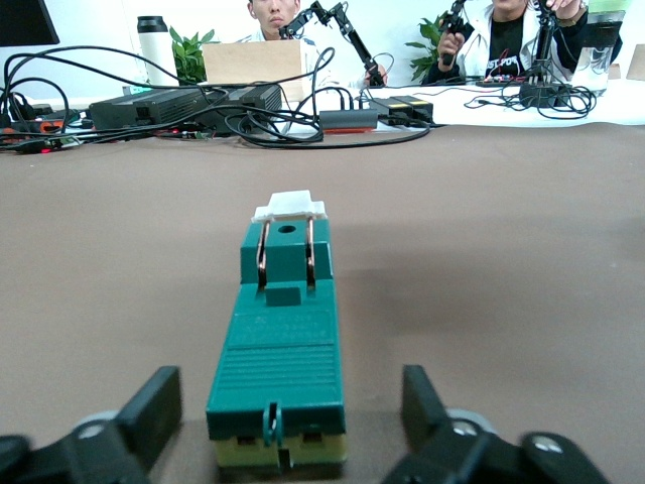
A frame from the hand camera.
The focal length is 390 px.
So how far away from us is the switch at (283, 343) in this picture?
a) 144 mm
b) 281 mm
a) 144 mm
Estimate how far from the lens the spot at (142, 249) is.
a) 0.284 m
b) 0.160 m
a) 0.284 m
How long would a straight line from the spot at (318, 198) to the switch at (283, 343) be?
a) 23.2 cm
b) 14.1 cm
a) 23.2 cm
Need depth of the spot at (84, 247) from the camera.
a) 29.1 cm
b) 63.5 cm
a) 29.1 cm
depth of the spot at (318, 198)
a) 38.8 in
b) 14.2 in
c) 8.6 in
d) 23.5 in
b) 14.2 in
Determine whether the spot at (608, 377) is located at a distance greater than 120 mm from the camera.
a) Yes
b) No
a) Yes
